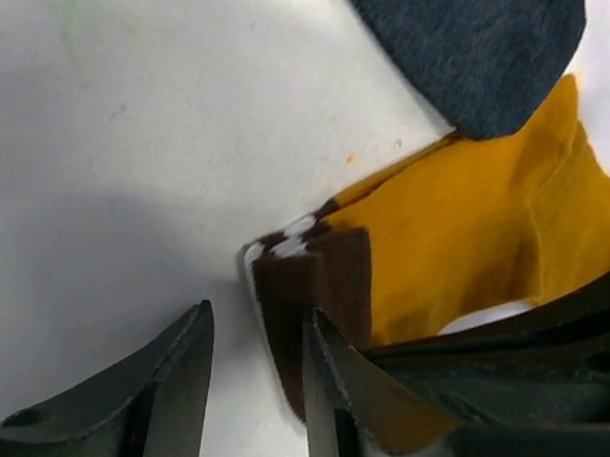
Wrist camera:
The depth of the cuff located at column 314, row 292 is 152 mm.
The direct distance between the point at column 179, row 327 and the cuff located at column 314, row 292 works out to 44 mm.
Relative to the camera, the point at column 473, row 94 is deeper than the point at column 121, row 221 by 55 mm.
